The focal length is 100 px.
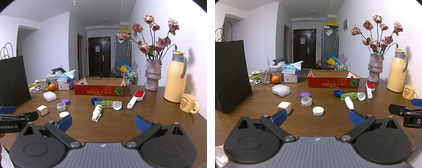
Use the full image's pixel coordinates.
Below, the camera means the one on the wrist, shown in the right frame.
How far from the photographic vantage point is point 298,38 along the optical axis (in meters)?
4.416

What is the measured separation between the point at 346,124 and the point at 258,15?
364.9 cm

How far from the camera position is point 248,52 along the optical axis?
97.15 inches

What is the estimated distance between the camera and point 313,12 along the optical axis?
3241 millimetres

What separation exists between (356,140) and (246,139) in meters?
0.076

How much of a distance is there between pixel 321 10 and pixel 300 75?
2.859 metres

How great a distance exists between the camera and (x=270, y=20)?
2195mm

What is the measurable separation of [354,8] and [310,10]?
2.332 m

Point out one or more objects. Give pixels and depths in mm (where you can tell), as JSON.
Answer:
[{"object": "cream charger cube", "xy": [285, 106], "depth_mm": 335}, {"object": "purple lid", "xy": [305, 95], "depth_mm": 458}, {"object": "open red cardboard box", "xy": [333, 83], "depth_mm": 584}, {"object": "blue cap", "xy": [338, 92], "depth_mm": 503}, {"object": "green bottle", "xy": [350, 95], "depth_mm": 447}, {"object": "white ring cap", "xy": [306, 101]}]

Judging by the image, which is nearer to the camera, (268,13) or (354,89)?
(354,89)

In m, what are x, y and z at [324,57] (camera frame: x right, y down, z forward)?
(0.213, -0.966, 3.162)

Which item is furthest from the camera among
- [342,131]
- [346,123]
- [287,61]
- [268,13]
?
[268,13]

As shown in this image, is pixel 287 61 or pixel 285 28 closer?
pixel 287 61

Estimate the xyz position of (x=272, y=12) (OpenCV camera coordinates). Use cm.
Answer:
(-142.7, -230.5, 209.6)

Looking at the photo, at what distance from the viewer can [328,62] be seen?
2899 millimetres

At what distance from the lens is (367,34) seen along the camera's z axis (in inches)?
46.93

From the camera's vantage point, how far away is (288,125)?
288 millimetres

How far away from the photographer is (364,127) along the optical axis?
2.79 inches
